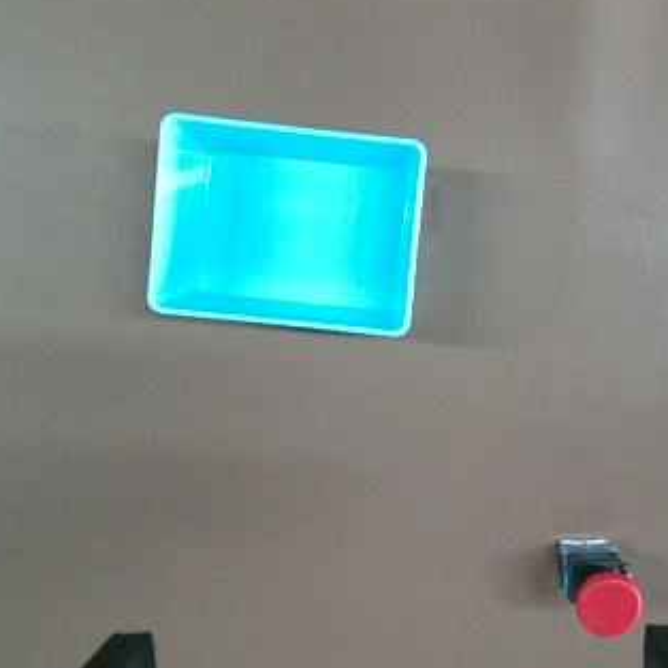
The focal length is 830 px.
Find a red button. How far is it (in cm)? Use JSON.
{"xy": [609, 605], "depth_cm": 47.3}
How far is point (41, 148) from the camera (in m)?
0.506
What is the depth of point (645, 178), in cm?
52.9
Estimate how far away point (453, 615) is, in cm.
54.6
